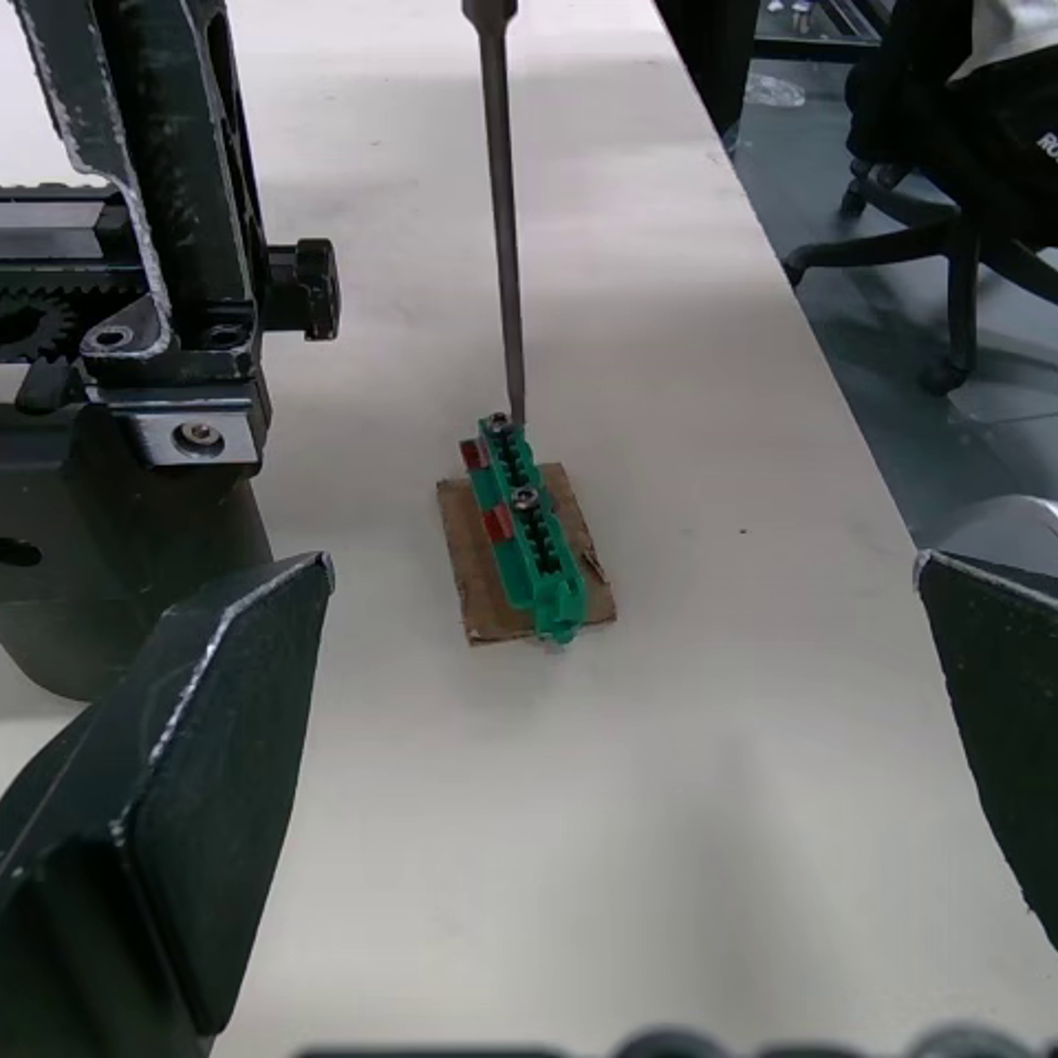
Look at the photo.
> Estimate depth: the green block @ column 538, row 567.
152 mm, roughly.
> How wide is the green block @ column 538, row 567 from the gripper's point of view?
Probably around 13 mm.
